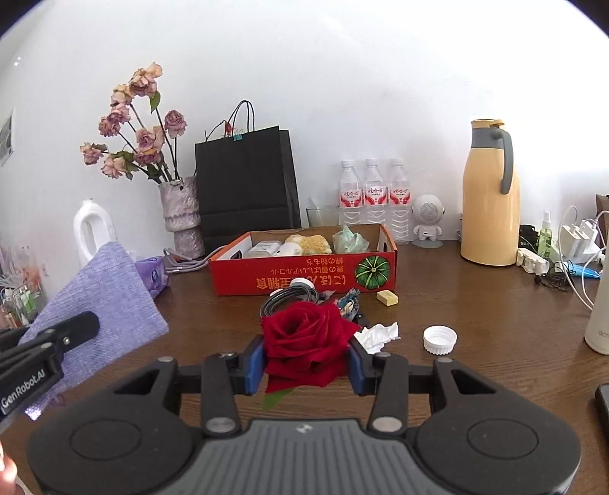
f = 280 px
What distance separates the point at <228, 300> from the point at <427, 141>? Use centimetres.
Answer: Roughly 62.4 centimetres
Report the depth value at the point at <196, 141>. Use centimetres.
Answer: Roughly 75.2 centimetres
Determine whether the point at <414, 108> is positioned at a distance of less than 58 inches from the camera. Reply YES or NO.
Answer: YES
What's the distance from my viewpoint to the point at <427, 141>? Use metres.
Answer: Roughly 0.640 metres
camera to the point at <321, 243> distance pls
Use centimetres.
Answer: Roughly 62.6 centimetres
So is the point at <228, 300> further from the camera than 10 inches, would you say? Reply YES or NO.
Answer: YES
